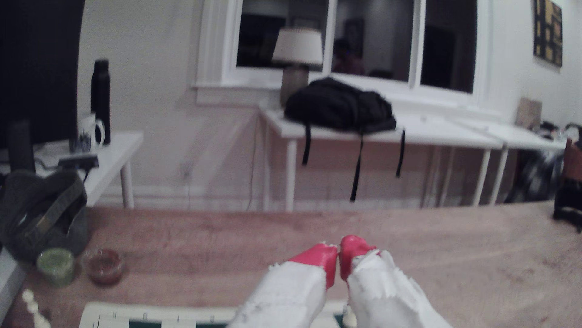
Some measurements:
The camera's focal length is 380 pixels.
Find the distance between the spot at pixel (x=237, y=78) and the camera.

66.3 in.

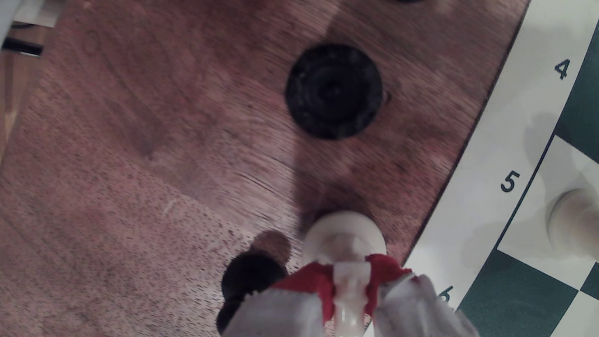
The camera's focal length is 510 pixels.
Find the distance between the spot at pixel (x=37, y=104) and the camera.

5.5 in.

